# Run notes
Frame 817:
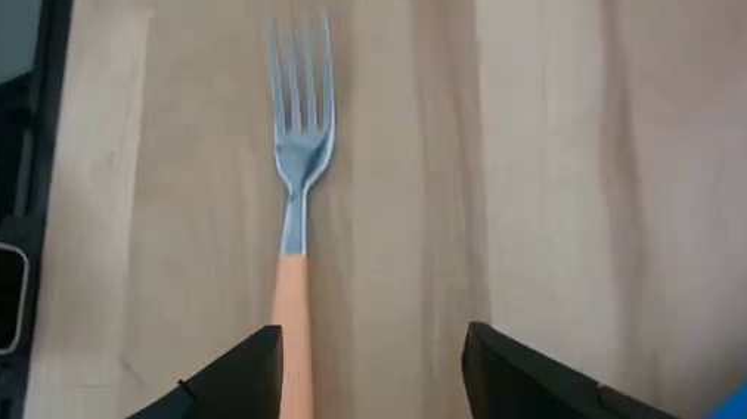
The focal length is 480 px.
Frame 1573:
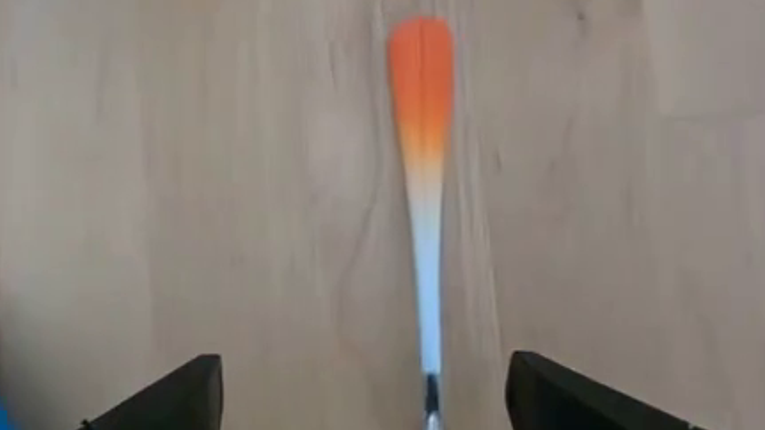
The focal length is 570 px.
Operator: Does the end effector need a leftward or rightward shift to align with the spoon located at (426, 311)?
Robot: Right
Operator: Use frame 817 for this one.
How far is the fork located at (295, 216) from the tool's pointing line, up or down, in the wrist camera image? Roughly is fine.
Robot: Up by 1 centimeter
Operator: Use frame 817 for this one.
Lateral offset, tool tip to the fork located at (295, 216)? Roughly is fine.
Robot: Left by 2 centimeters
